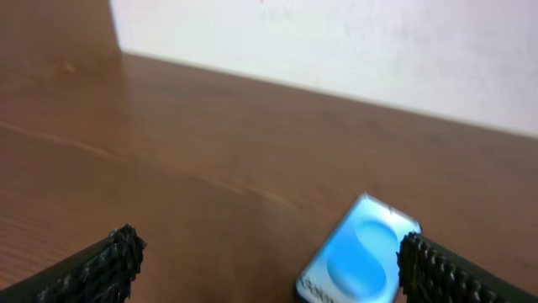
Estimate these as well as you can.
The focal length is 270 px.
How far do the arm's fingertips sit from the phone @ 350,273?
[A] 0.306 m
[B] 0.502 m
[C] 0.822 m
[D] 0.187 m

D

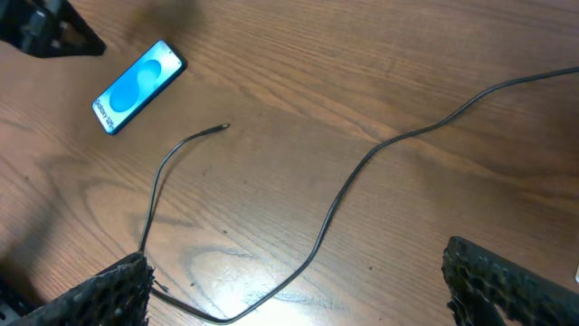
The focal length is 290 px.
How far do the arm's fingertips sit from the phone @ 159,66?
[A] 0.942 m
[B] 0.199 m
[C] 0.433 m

C

